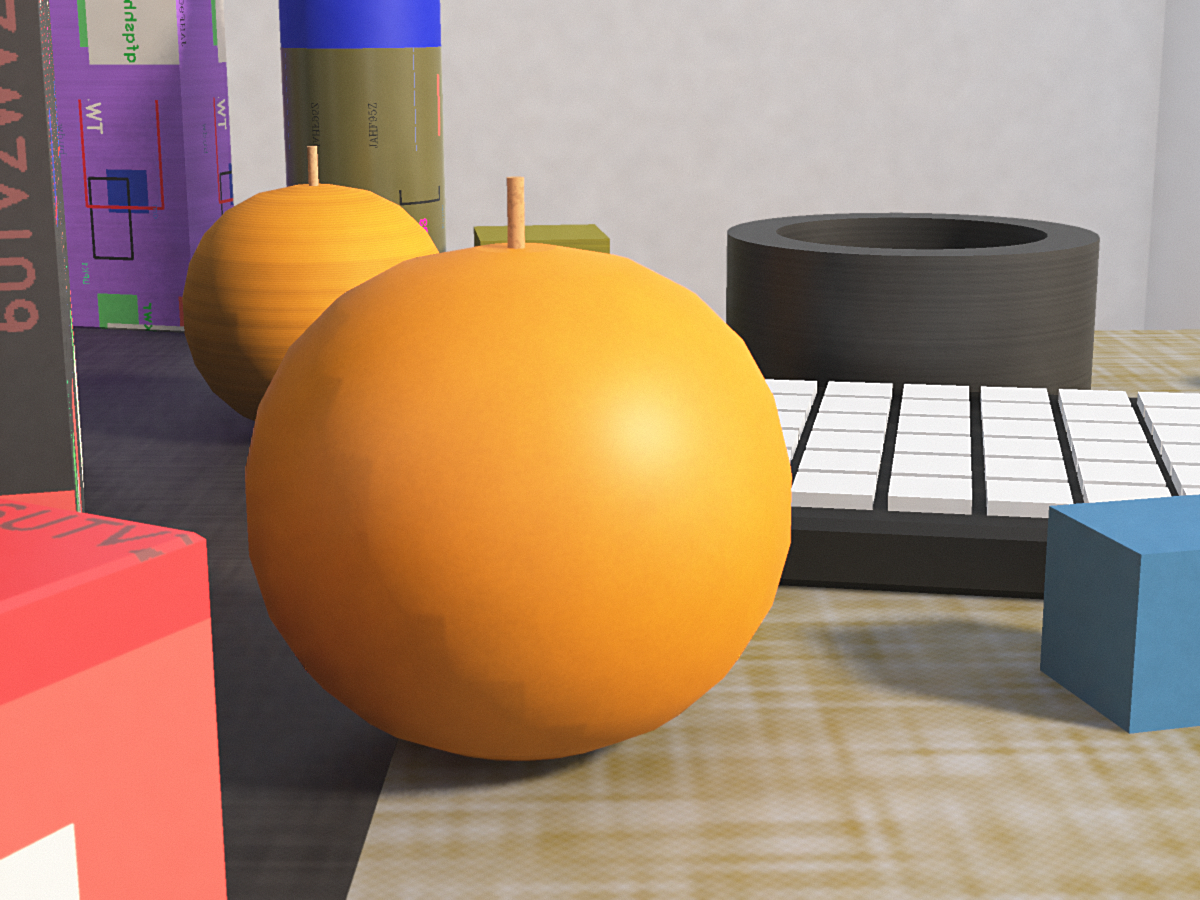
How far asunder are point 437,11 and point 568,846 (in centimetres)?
39.6

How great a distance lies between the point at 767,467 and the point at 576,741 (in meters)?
0.05

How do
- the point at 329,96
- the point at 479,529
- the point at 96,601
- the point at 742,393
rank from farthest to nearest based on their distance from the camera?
the point at 329,96 > the point at 742,393 > the point at 479,529 > the point at 96,601

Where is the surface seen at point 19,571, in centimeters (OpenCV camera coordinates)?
(-5.4, 1.1, 16.8)

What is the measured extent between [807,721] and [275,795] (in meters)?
0.08

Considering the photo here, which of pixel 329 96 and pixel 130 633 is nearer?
pixel 130 633

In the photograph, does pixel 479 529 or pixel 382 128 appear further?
pixel 382 128

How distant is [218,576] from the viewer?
36.1cm

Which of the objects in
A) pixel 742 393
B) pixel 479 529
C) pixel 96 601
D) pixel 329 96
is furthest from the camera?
pixel 329 96

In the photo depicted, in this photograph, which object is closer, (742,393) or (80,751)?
(80,751)

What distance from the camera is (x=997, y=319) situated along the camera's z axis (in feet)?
1.54

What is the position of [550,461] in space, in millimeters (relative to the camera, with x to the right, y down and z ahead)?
(-6, 1, 234)

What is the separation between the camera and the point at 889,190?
369.9 centimetres

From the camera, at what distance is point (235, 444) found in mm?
472

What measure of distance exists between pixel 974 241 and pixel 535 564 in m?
0.34

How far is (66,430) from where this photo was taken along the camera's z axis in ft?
0.83

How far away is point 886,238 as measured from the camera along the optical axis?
1.815 ft

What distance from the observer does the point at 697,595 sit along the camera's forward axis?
0.24 metres

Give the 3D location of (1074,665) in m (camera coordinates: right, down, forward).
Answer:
(0.078, 0.035, 0.297)

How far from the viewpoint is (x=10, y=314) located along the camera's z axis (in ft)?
0.81

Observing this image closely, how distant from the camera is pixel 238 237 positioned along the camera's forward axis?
0.46m

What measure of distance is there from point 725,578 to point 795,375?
245mm
